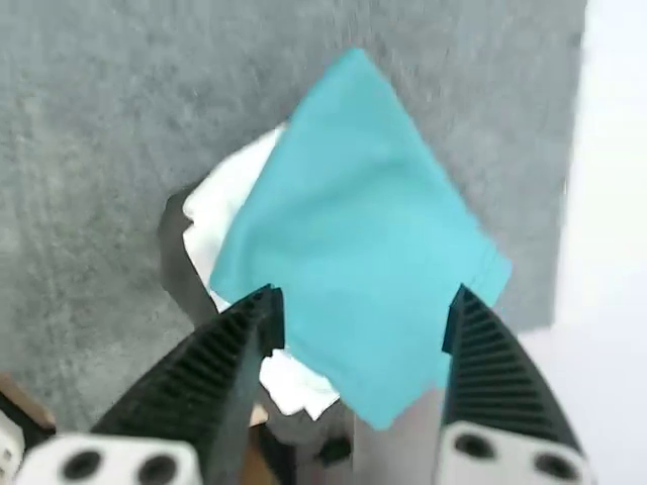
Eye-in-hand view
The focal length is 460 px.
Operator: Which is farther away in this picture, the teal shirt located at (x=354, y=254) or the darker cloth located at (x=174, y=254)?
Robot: teal shirt
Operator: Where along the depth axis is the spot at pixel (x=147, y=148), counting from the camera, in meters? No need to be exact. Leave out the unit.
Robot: 0.25
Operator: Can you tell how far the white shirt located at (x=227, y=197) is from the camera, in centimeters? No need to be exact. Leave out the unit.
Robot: 24
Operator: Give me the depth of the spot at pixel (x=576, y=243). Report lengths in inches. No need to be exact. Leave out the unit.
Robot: 17
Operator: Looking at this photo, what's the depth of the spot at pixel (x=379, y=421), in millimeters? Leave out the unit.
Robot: 329
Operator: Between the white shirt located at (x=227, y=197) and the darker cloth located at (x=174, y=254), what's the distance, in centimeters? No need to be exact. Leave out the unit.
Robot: 5
